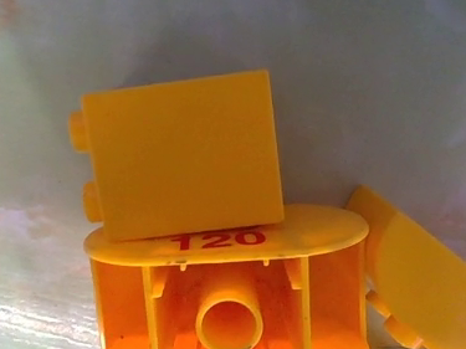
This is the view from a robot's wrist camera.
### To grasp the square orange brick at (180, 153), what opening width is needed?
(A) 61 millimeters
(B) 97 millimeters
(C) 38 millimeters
(C)

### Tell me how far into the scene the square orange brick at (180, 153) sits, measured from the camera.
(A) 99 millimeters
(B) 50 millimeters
(A)

